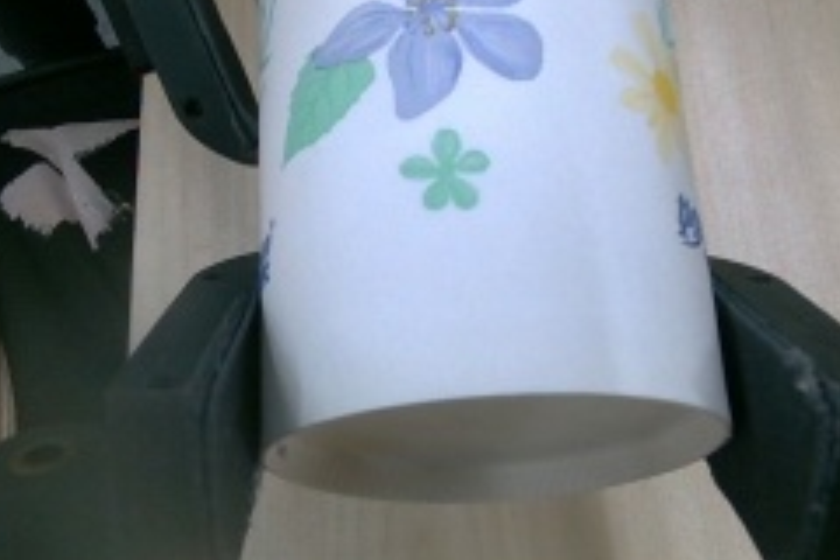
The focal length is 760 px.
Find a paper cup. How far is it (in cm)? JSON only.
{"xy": [491, 365], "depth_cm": 6.6}
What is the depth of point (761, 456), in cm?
7.8
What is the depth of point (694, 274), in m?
0.077
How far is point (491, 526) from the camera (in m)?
0.158
